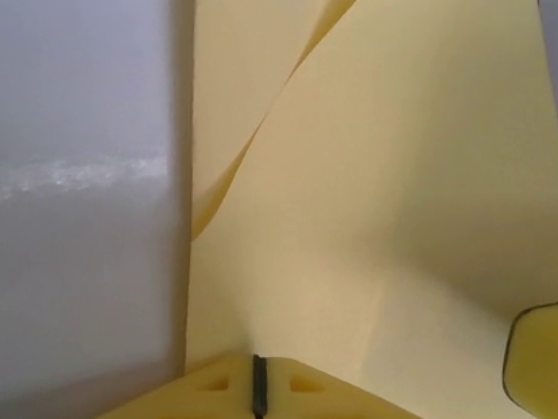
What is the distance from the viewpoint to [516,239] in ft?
0.432

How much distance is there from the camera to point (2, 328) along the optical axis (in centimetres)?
7.0

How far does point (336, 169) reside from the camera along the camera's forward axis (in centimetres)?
10.3

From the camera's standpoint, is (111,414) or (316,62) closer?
(111,414)

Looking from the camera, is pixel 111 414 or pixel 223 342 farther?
pixel 223 342

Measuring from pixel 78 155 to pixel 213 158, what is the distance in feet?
0.073

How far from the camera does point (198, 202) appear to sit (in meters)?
0.087

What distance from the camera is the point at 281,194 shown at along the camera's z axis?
3.75 inches

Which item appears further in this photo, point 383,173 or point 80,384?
point 383,173

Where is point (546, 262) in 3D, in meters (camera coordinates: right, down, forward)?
(0.063, 0.012, 0.129)

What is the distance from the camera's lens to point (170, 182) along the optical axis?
0.084 meters

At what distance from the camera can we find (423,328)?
12.1cm

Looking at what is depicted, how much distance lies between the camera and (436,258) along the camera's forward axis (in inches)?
4.78

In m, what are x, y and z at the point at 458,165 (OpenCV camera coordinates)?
(0.042, -0.010, 0.126)

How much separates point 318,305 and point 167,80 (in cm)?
5.0

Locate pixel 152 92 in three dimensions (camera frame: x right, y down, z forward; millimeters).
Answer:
(-20, -18, 81)

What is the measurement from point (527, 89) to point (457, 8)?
0.032m

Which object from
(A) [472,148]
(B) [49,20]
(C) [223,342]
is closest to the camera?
(B) [49,20]

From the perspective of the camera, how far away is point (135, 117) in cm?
8.0

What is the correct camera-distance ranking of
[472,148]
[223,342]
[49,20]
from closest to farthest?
[49,20]
[223,342]
[472,148]

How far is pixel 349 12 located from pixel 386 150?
2.9cm

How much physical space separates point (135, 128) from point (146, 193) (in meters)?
0.010
